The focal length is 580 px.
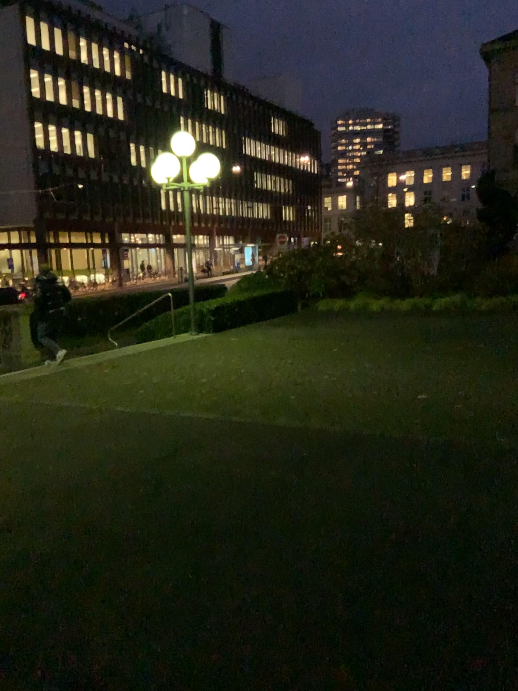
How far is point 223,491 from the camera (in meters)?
3.94

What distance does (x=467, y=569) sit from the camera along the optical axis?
9.37 ft

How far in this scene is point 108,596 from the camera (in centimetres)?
277

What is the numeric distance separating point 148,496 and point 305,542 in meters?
1.23

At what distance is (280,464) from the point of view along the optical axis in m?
4.40

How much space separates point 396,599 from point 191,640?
37.1 inches

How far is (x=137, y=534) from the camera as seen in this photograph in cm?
337

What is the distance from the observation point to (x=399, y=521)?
11.1ft

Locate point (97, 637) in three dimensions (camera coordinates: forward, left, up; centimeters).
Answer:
(247, 69, -128)

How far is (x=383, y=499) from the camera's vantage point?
3688 millimetres

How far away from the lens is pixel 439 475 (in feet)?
13.1

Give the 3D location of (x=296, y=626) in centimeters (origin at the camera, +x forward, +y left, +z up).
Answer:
(248, -17, -124)

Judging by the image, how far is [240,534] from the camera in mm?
3314

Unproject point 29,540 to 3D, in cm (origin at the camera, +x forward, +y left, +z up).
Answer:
(339, 134, -119)
